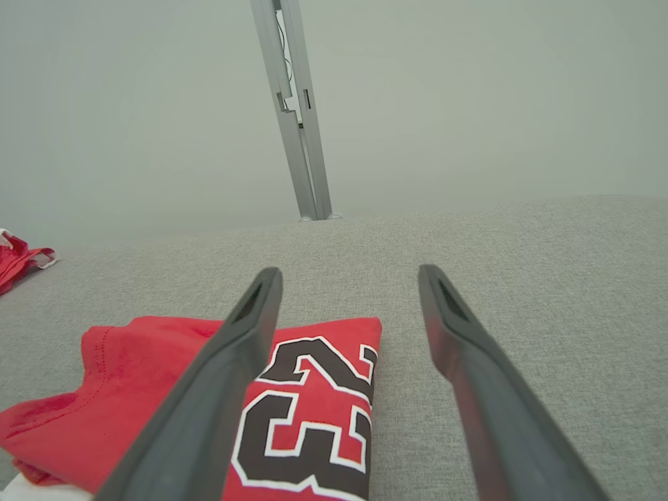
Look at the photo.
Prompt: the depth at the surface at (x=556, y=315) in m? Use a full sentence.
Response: The surface at (x=556, y=315) appears at a camera distance of 0.254 m.

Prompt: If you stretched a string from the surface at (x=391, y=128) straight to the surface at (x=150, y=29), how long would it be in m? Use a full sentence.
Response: As the crow flies, the surface at (x=391, y=128) to the surface at (x=150, y=29) is 0.479 m.

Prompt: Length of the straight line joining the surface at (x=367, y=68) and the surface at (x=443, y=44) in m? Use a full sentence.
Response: Measured point to point, the surface at (x=367, y=68) and the surface at (x=443, y=44) are 0.134 m apart.

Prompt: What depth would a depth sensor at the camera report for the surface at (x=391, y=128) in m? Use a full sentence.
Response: The distance between the lens and the surface at (x=391, y=128) is 0.664 m.

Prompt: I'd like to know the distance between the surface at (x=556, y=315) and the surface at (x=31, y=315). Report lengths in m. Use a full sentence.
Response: The distance from the surface at (x=556, y=315) to the surface at (x=31, y=315) is 0.495 m.

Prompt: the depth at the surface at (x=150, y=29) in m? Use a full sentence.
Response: The depth of the surface at (x=150, y=29) is 0.615 m.

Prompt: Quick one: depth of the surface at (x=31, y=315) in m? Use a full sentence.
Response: The surface at (x=31, y=315) has a depth from the camera of 0.355 m.

